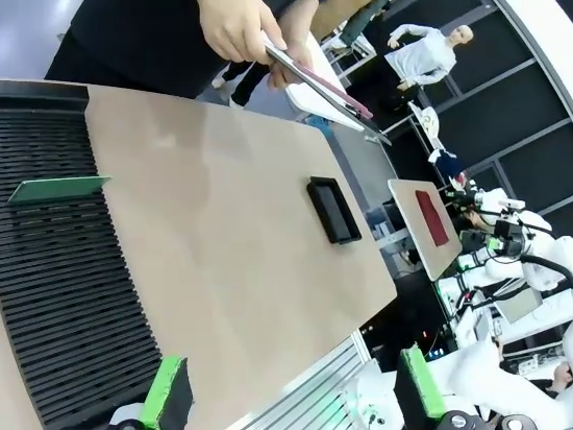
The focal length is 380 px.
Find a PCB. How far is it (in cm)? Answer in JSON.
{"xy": [59, 190], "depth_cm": 37.9}
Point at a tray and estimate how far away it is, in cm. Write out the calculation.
Pixel: (334, 211)
Endpoints: (318, 178), (347, 242)
Size in the image = √((347 − 318)² + (242 − 178)²) = 70 px
True size ≈ 18.5 cm
Depth = focal length × true size / size in the image = 380 × 18.5 / 70 = 100.4 cm
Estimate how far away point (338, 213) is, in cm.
100.6
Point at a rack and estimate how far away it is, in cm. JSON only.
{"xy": [66, 304], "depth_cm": 37.0}
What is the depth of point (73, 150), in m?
0.444
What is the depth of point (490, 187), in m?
4.185
